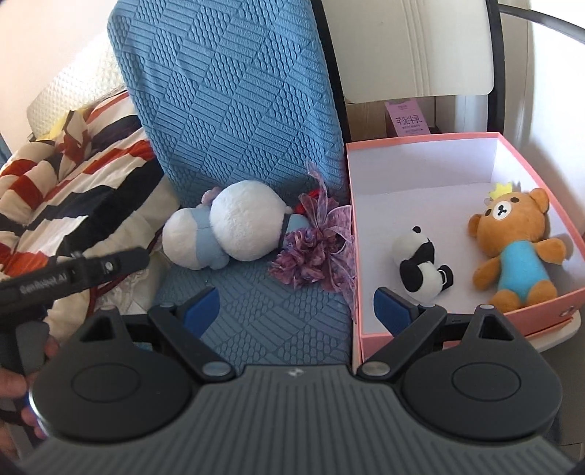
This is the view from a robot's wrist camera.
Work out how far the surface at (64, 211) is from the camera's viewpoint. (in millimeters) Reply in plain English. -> The camera sees the surface at (64, 211) at a depth of 480 millimeters.
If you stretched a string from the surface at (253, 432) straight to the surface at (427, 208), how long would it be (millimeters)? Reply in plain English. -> Between the surface at (253, 432) and the surface at (427, 208), the distance is 449 millimeters.
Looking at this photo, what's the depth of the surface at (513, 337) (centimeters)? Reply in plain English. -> The surface at (513, 337) appears at a camera distance of 6.3 centimeters.
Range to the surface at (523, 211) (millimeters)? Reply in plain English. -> From the lens, the surface at (523, 211) is about 268 millimeters away.
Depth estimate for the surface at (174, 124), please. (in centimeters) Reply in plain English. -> Looking through the camera, the surface at (174, 124) is about 41.6 centimeters away.
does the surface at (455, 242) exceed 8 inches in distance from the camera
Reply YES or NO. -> YES.
